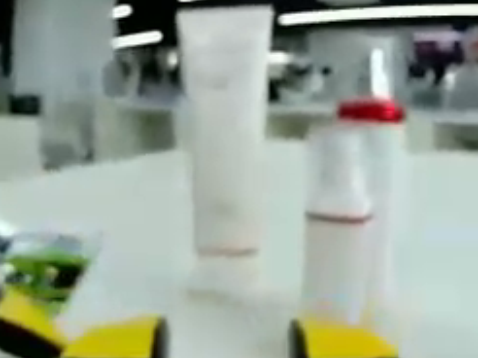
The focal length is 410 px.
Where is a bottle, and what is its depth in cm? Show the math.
Pixel: (341, 205)
Endpoints: (305, 222), (369, 225)
Apparent size = sqrt((369 - 305)**2 + (225 - 222)**2) = 64 px
Physical size ~ 2.8 cm
Distance = focal length * physical size / apparent size = 410 * 2.8 / 64 = 17.9 cm
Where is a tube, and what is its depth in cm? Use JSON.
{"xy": [224, 43], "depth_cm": 24.9}
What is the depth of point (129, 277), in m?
0.298
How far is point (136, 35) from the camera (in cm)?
505.7
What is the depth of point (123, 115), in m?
3.633
